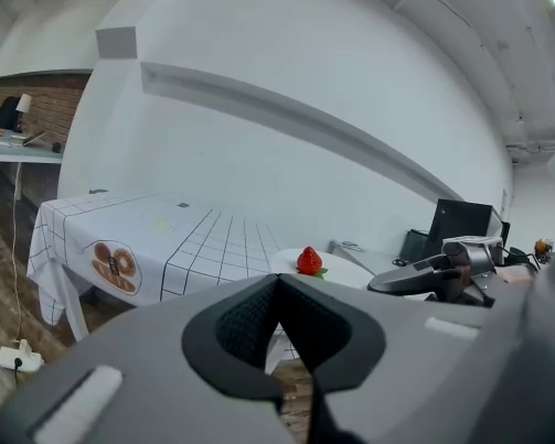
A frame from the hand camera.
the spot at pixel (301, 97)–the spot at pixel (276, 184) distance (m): 0.520
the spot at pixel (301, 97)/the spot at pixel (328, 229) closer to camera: spot at pixel (301, 97)
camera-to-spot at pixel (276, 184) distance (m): 0.978
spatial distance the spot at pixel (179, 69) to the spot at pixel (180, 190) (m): 0.710
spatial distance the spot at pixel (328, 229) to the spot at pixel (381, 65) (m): 1.224
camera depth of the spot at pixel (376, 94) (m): 0.768
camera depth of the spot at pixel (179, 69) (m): 0.622
